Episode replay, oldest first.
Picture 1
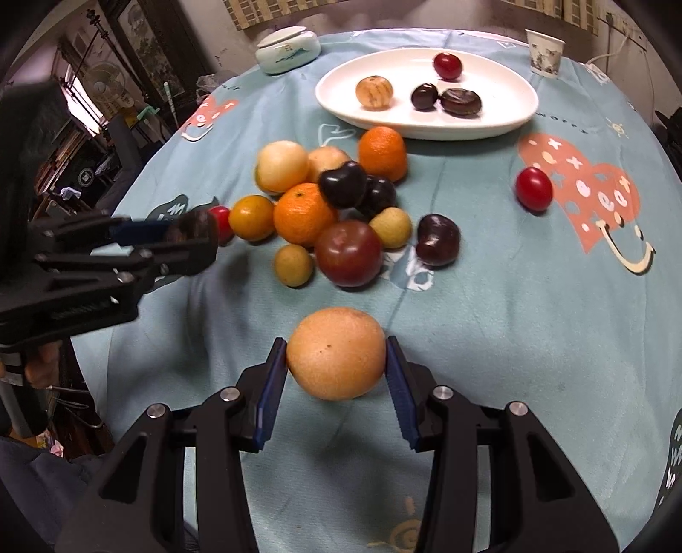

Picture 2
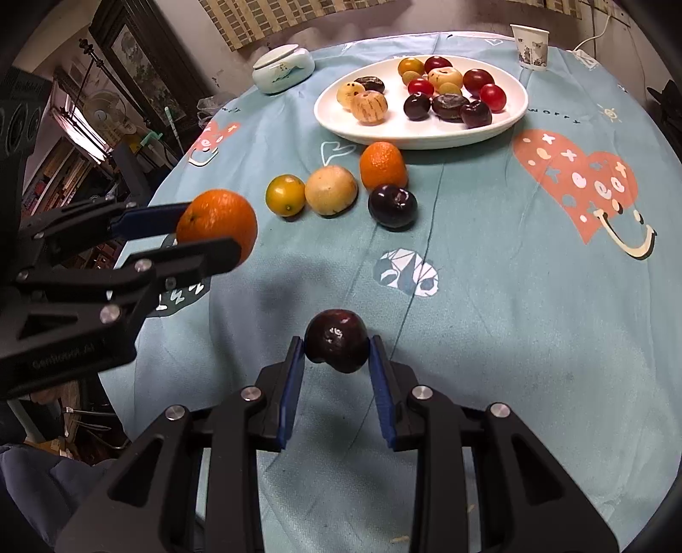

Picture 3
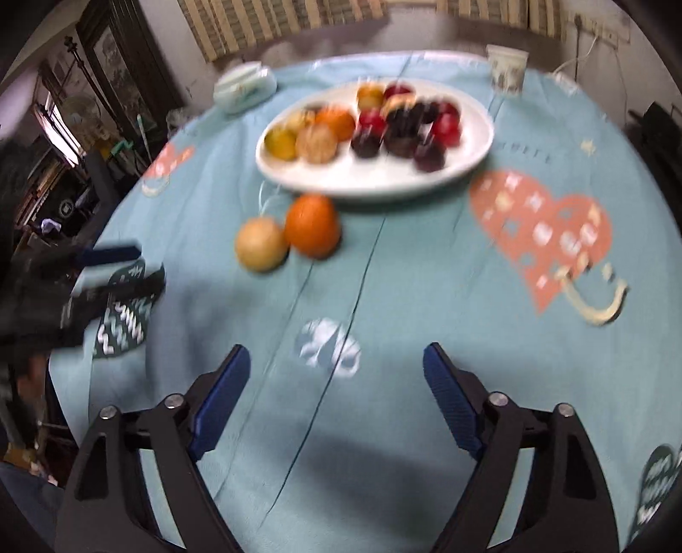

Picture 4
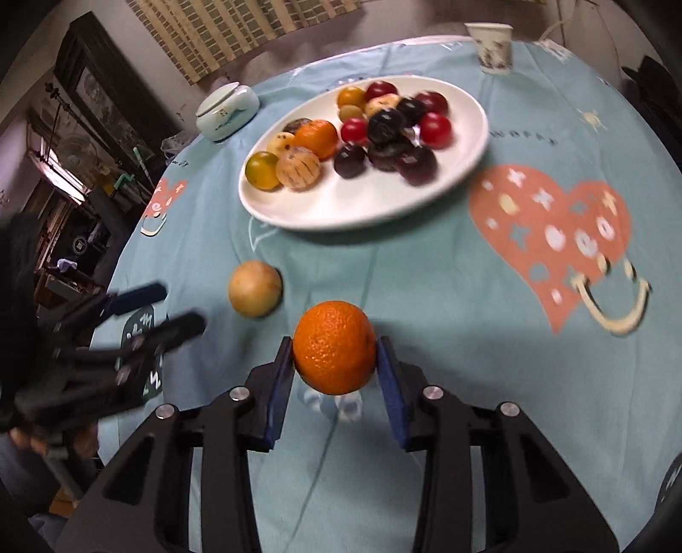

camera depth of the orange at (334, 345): 10.4 cm.
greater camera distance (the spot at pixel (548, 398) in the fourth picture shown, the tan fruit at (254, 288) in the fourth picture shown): The tan fruit at (254, 288) in the fourth picture shown.
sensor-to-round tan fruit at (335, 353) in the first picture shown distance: 9.7 cm.
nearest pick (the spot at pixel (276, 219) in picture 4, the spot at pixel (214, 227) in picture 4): The spot at pixel (276, 219) in picture 4.
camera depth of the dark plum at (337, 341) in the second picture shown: 11.2 cm.
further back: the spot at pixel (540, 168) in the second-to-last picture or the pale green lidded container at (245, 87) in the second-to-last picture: The pale green lidded container at (245, 87) in the second-to-last picture.
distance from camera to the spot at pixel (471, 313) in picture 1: 13.9 cm.
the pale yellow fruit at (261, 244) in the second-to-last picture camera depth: 18.9 cm.
